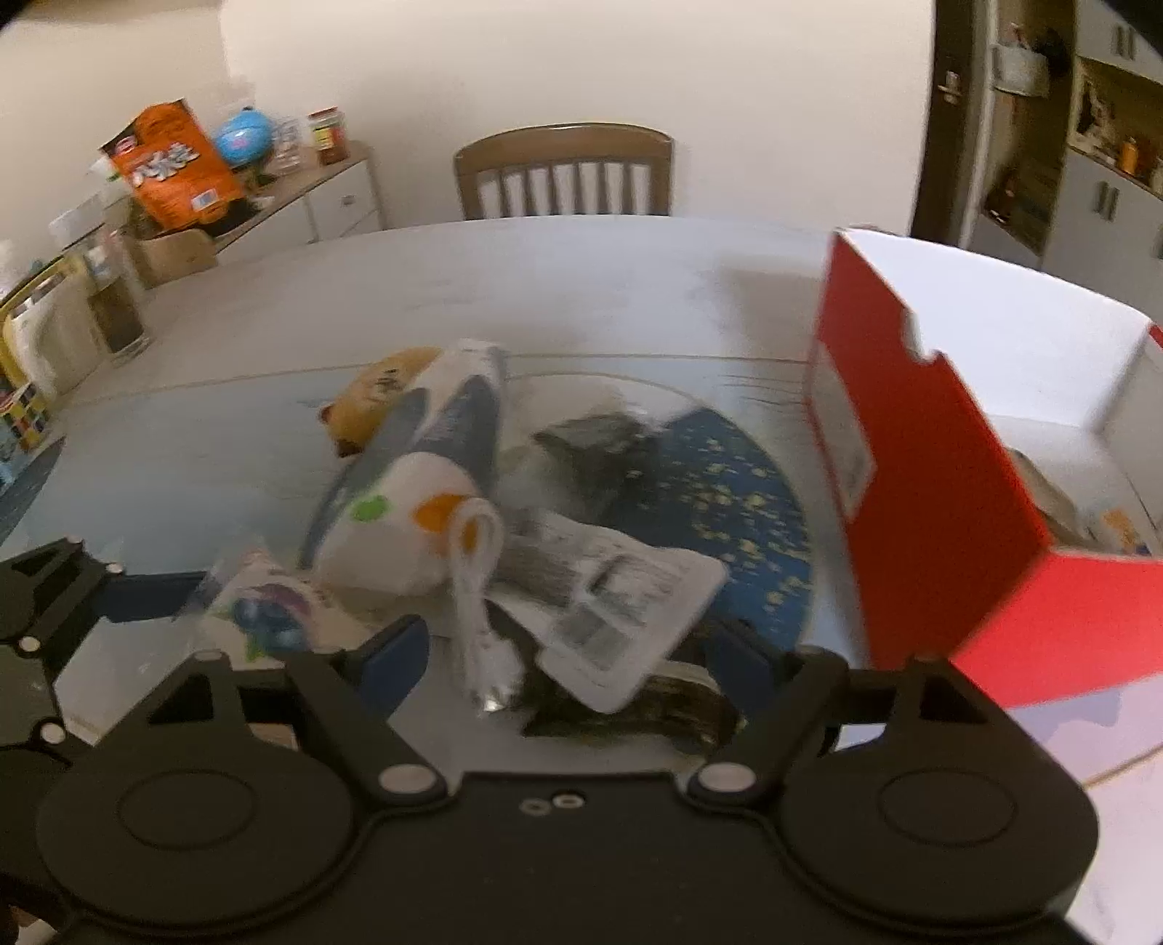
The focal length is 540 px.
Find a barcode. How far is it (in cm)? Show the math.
Pixel: (583, 631)
Endpoints: (563, 617), (619, 657)
Apparent size = √((619 - 563)² + (657 - 617)²) = 69 px
Actual size ≈ 2.3 cm
Depth = focal length × actual size / apparent size = 540 × 2.3 / 69 = 18.0 cm
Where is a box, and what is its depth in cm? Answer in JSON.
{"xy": [967, 388], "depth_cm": 13.1}
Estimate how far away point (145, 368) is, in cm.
42.3
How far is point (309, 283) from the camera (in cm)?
49.3
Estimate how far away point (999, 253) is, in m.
1.861
